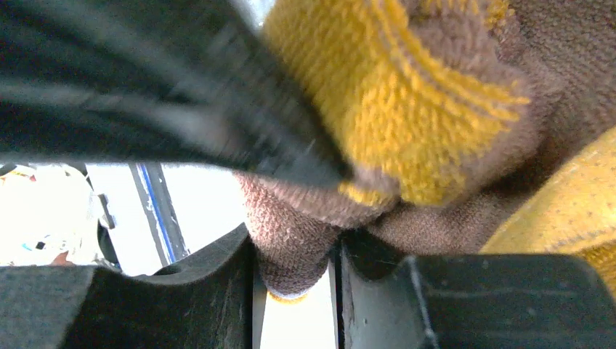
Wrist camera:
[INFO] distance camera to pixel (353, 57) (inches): 2.3
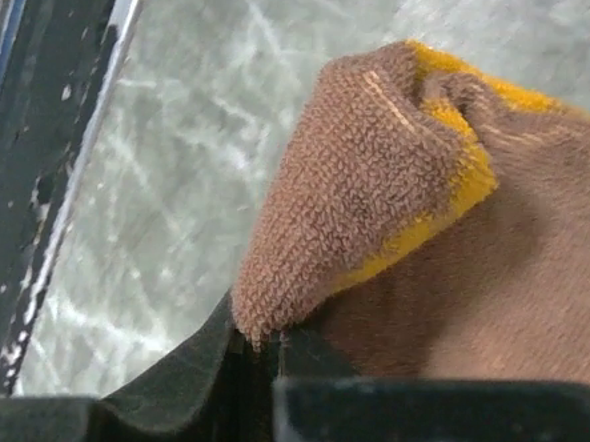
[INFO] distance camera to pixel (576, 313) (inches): 4.9
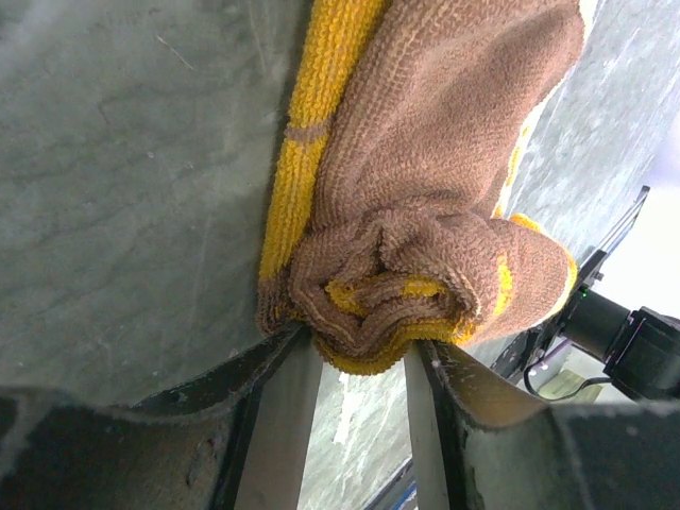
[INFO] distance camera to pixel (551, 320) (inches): 18.0
